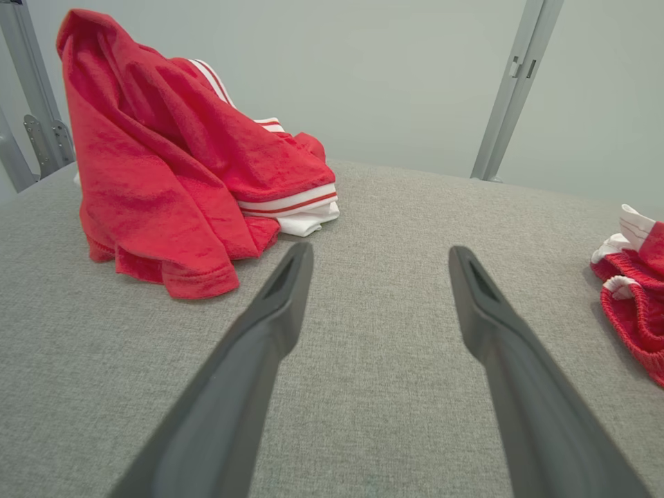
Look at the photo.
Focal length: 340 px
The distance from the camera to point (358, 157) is 74.5 cm.
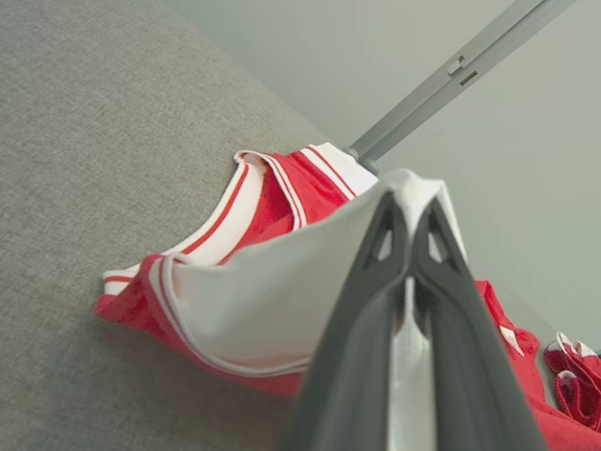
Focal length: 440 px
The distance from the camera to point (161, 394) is 20.4 cm.
